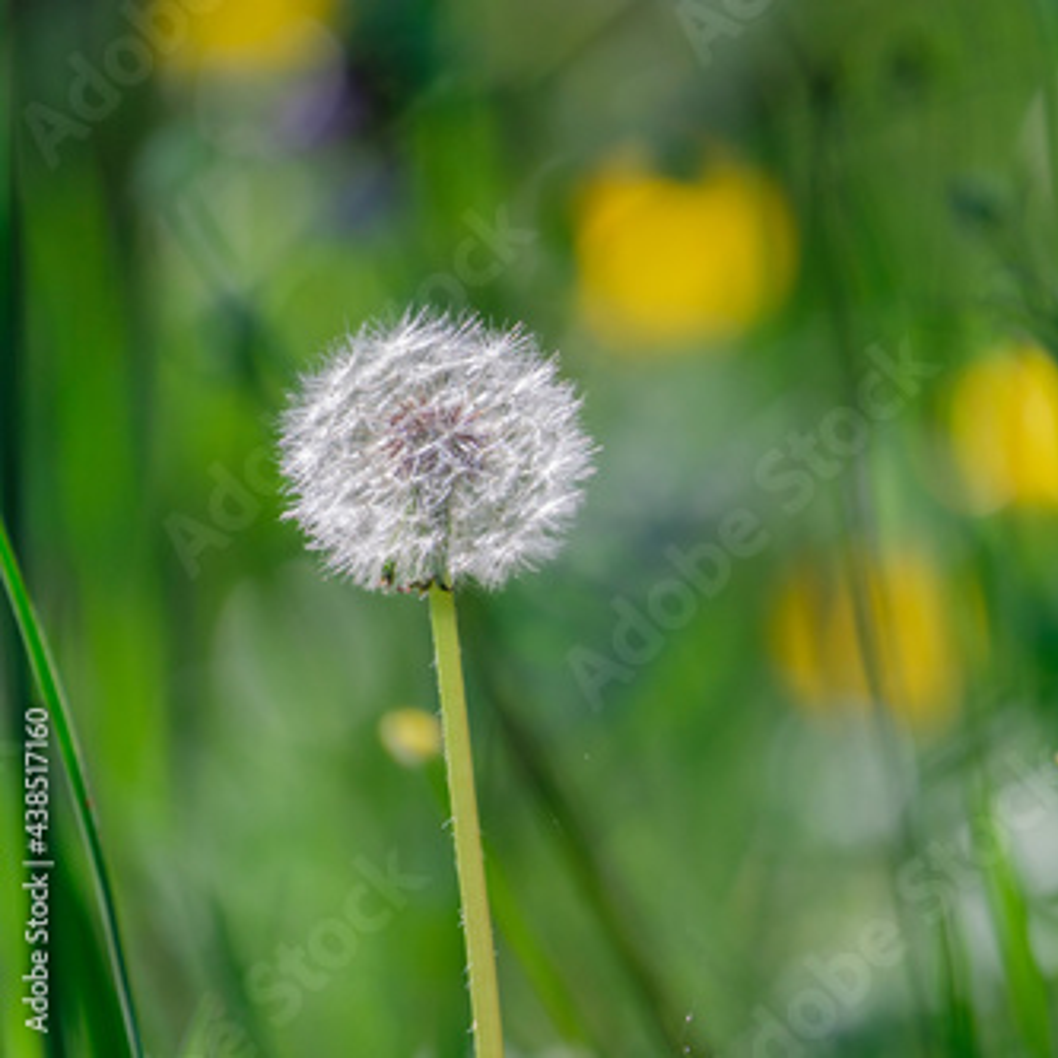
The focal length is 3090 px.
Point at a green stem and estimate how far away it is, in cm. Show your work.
Location: (465, 827)
Endpoints: (440, 586), (490, 1056)
Apparent size = √((490 − 440)² + (1056 − 586)²) = 473 px
Physical size ≈ 6.3 cm
Depth = focal length × physical size / apparent size = 3090 × 6.3 / 473 = 41.2 cm
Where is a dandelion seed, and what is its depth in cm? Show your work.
Location: (436, 455)
Endpoints: (284, 471), (589, 440)
Apparent size = √((589 − 284)² + (471 − 440)²) = 307 px
Physical size ≈ 4.5 cm
Depth = focal length × physical size / apparent size = 3090 × 4.5 / 307 = 45.3 cm
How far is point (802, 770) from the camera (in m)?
0.753
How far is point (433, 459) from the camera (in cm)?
44.3
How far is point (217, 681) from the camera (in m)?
0.755
